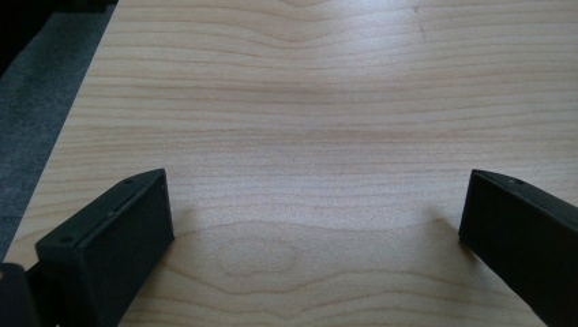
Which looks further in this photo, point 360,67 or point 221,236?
point 360,67

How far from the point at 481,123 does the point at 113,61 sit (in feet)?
0.509

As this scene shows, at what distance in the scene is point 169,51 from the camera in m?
0.132

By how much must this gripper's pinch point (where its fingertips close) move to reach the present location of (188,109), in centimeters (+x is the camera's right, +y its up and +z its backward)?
(-4.9, 2.9, -0.4)

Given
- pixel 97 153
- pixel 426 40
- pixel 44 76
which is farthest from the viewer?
pixel 44 76

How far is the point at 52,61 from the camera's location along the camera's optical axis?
39.51 inches

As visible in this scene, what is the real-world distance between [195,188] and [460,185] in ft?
0.301

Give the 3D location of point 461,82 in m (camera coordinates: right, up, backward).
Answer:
(0.072, 0.034, -0.123)

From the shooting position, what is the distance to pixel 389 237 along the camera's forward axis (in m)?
0.094

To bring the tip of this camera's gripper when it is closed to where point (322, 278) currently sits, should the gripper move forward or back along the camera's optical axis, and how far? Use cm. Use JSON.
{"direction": "back", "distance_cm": 2.5}

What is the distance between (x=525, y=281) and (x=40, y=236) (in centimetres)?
13.7

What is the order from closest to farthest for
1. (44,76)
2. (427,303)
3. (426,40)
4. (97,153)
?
(427,303)
(97,153)
(426,40)
(44,76)

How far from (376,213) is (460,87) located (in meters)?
0.068

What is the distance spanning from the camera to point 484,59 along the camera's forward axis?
0.129 m

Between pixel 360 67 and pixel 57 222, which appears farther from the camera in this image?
pixel 360 67

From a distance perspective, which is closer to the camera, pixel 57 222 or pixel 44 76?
pixel 57 222

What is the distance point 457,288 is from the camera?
0.287 ft

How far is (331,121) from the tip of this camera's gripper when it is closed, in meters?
0.025

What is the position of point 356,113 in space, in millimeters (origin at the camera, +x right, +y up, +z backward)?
(26, 20, -116)

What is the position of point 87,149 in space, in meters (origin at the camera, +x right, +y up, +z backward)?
(-0.075, 0.005, -0.109)

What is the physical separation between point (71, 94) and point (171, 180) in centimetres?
108.1

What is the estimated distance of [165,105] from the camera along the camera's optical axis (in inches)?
4.66

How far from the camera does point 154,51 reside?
0.432ft

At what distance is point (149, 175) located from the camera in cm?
7.7

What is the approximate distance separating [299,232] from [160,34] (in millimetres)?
111

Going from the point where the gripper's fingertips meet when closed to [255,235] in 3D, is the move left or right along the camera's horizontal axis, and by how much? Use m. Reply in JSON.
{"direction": "left", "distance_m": 0.020}

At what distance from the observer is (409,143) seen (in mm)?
110
